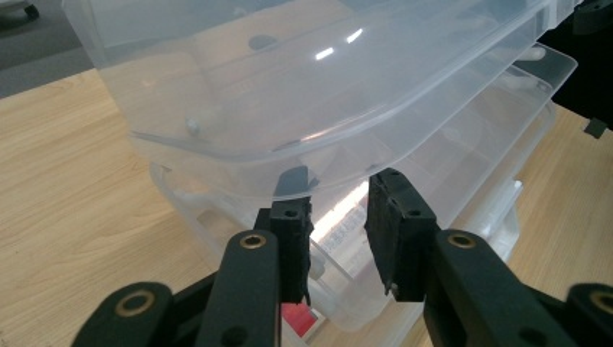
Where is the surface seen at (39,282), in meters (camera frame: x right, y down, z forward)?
(-0.205, 0.085, 0.240)

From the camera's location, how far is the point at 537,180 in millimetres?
370

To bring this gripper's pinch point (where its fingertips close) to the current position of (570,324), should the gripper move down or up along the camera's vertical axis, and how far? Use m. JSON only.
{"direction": "down", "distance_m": 0.022}

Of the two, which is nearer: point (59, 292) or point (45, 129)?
point (59, 292)

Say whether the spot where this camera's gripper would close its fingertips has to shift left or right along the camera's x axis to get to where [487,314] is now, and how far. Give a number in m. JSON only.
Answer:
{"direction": "right", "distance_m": 0.019}

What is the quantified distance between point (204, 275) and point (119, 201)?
11.1 cm

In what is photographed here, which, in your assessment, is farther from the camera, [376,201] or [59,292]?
[59,292]

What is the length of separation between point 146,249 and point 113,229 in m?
0.037

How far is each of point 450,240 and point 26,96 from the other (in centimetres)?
47.0

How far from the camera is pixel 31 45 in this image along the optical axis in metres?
1.284

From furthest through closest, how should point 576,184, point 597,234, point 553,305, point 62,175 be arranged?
1. point 576,184
2. point 597,234
3. point 62,175
4. point 553,305

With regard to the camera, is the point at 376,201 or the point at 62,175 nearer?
the point at 376,201

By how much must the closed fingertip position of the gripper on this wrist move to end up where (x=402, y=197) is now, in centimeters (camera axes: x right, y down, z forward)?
(1.6, 0.0, -2.8)

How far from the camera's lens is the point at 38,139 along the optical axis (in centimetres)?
32.3

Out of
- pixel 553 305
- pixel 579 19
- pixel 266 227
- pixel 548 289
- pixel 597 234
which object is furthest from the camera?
pixel 597 234

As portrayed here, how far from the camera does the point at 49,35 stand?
4.406 ft

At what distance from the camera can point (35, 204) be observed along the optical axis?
0.914 feet

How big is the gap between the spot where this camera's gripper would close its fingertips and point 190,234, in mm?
207

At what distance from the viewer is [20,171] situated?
298mm

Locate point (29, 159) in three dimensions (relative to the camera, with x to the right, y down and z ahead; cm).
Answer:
(-27.2, -1.3, 30.6)

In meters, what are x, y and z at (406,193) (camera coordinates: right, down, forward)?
(0.028, 0.006, 0.087)

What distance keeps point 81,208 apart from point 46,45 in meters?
1.454

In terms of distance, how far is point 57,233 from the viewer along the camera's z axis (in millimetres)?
265

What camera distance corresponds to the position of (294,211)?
0.083m

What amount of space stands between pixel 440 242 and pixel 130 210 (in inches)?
11.36

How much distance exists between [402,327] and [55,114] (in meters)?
0.414

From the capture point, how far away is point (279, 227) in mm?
80
